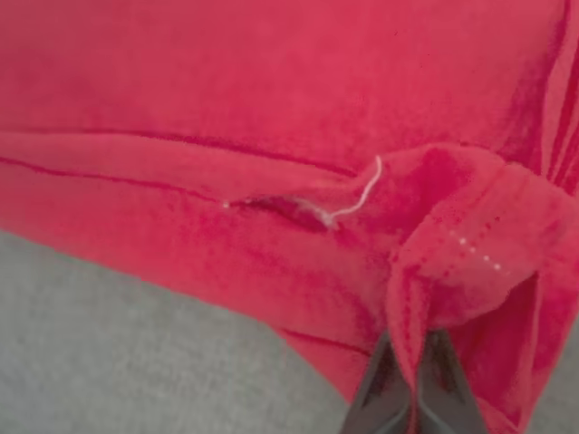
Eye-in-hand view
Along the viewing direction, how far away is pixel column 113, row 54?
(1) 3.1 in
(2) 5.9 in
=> 2
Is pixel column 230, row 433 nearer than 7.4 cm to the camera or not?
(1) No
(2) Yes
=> 1
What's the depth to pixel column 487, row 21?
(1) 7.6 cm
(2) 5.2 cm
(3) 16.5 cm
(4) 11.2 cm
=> 4
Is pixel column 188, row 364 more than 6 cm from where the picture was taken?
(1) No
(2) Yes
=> 2
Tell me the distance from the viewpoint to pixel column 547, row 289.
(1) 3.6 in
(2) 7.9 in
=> 1
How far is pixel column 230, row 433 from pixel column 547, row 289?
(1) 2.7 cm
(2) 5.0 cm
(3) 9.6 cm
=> 3
